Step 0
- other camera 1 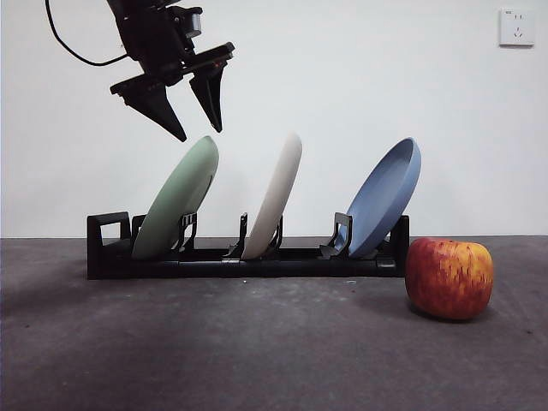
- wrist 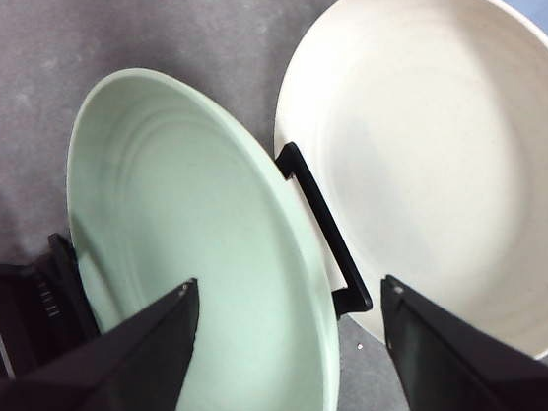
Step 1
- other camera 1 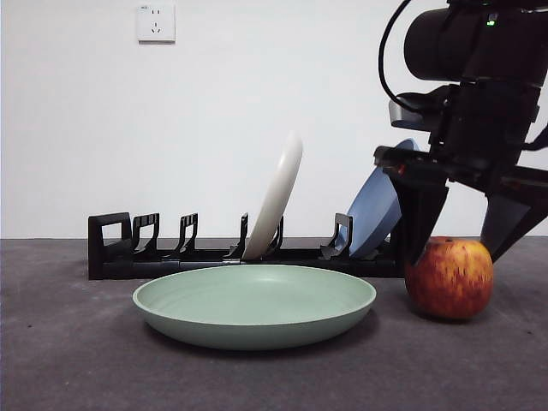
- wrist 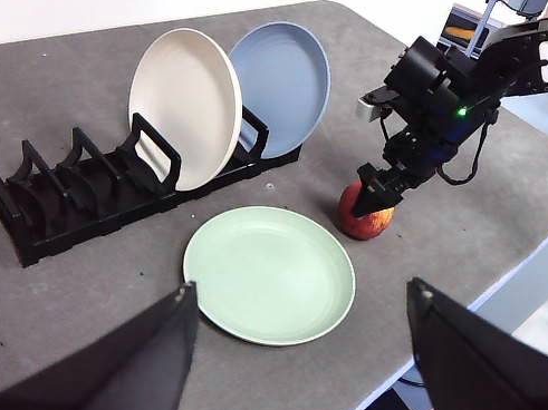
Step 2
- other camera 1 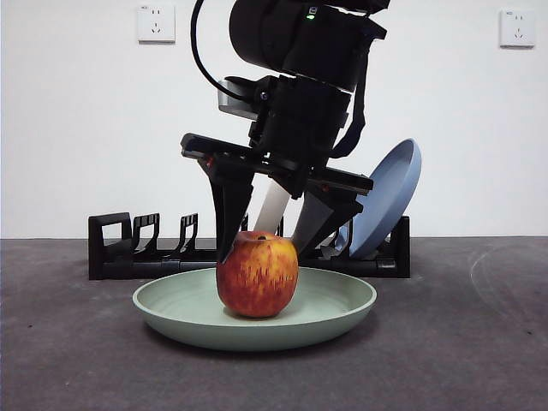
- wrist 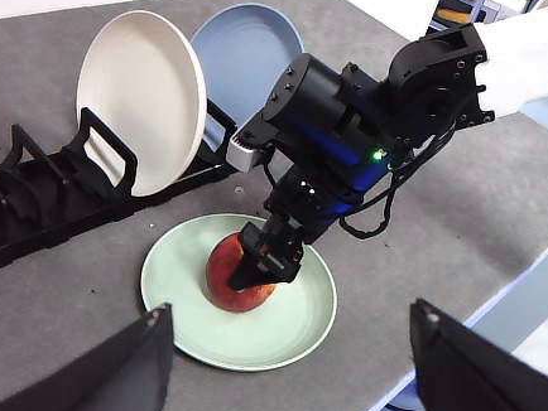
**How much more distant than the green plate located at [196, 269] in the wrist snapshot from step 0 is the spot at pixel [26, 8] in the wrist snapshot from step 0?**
Roughly 11.9 centimeters

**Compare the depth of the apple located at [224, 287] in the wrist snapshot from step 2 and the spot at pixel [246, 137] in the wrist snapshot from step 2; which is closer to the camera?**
The spot at pixel [246, 137] in the wrist snapshot from step 2

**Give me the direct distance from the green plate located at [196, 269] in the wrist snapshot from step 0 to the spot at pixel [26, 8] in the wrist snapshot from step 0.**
Roughly 26.4 centimeters

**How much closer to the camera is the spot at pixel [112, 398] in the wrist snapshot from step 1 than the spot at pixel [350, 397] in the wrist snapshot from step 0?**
22.3 centimeters

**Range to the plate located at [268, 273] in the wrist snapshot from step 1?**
Roughly 60.8 centimeters

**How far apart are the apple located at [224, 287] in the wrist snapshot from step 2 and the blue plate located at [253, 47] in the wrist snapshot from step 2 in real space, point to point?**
Roughly 33.5 centimeters

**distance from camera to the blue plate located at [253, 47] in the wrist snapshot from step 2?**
Roughly 73.7 centimeters

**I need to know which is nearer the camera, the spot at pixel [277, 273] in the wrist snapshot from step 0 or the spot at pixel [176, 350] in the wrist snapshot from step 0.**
The spot at pixel [176, 350] in the wrist snapshot from step 0

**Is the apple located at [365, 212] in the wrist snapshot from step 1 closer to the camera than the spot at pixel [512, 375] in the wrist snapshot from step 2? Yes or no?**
No

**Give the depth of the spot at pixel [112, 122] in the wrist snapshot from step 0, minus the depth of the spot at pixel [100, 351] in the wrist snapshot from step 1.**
13.3 centimeters

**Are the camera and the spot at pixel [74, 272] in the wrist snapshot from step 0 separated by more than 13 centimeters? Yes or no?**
Yes

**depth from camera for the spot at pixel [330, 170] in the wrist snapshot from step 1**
Roughly 77.8 centimeters

